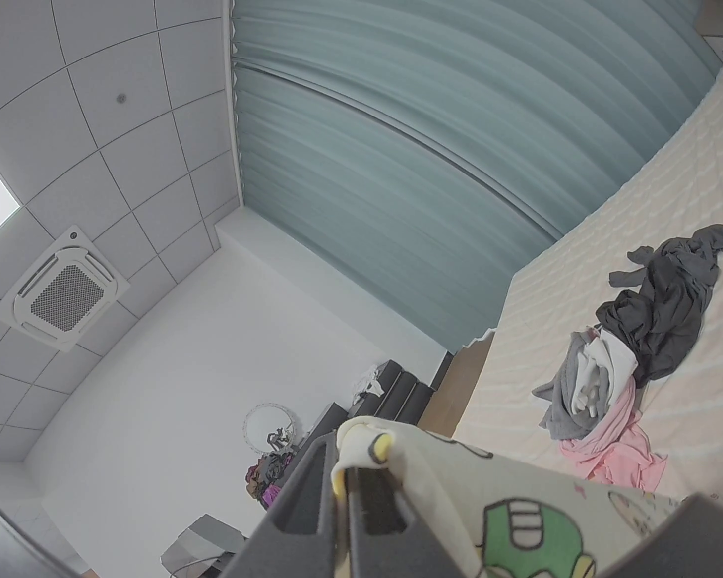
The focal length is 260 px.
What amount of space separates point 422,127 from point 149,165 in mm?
1970

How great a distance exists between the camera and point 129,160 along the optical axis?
1.291m

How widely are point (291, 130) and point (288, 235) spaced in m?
1.229

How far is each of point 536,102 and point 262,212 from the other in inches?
105.99

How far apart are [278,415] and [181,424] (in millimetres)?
975

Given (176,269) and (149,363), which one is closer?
(149,363)

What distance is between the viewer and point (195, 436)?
1.872m

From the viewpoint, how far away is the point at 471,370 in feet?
6.821

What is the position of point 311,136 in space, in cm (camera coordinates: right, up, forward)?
(-34.2, 112.0, 169.3)

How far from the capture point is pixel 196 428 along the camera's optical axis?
190.8 centimetres

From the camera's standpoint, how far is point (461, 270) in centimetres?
183.9

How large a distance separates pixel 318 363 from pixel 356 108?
221.0 cm

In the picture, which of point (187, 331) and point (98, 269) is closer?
point (98, 269)

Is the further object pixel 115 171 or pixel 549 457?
pixel 115 171

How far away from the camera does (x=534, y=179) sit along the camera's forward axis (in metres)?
1.149

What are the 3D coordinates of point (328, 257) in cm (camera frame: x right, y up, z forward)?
(-34.1, 33.6, 265.4)

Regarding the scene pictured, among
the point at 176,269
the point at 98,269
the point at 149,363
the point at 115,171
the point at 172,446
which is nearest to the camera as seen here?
the point at 115,171

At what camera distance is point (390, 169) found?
1.592 meters

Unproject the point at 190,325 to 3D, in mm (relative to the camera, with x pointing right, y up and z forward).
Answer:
(-1812, -376, 2349)

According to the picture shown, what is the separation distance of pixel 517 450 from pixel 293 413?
2116mm

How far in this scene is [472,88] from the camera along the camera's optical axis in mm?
1015

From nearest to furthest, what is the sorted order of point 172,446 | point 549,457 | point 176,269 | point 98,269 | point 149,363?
point 549,457 < point 98,269 < point 172,446 < point 149,363 < point 176,269

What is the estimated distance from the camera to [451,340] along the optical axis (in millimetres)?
2462
